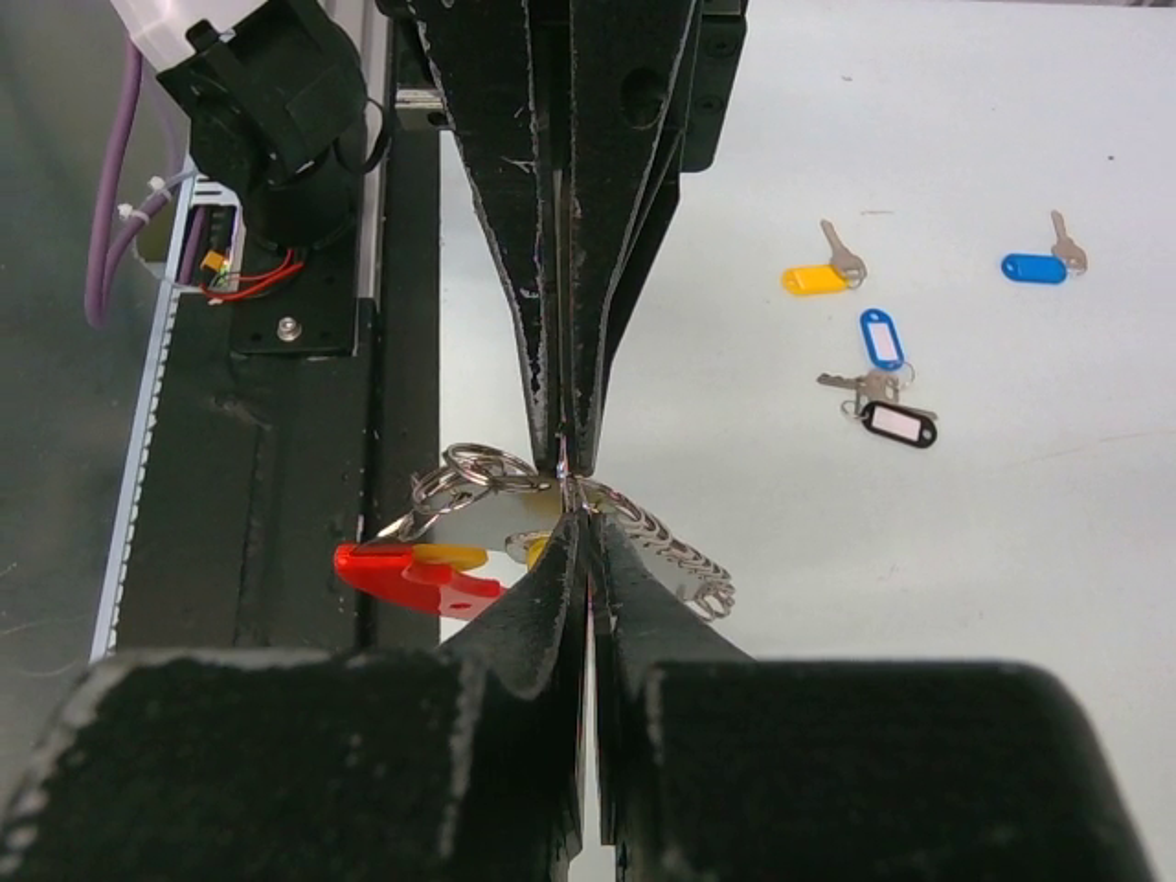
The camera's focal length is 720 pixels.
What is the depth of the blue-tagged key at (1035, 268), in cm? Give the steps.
Real span ≈ 4.8 cm
Opposite edges: (1001, 266), (1066, 271)
Span in the image = sqrt((1066 - 1001)^2 + (271 - 266)^2) = 65 px
Distance from the camera = focal length * real span / span in the image = 720 * 4.8 / 65 = 53.2 cm
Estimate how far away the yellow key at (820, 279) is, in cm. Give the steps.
Real span ≈ 4.2 cm
Opposite edges: (783, 283), (842, 278)
Span in the image = sqrt((842 - 783)^2 + (283 - 278)^2) = 59 px
Distance from the camera = focal length * real span / span in the image = 720 * 4.2 / 59 = 51.3 cm
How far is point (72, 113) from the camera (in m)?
0.499
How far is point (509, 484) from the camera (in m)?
0.169
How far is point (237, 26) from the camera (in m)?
0.328
